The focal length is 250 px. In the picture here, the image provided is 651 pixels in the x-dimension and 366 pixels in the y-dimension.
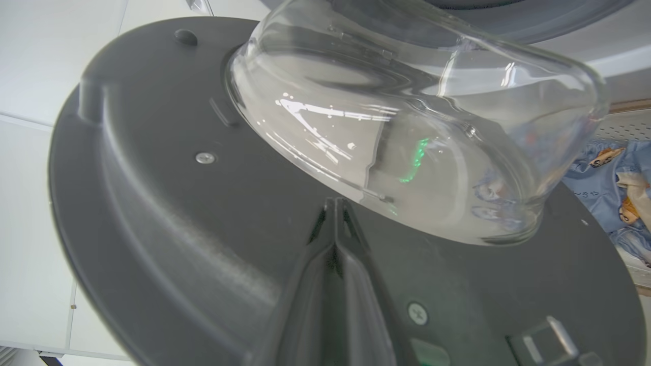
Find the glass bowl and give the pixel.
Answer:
(407, 153)

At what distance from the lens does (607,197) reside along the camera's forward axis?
0.352 meters

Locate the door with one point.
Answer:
[178, 229]

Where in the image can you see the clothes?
[605, 178]
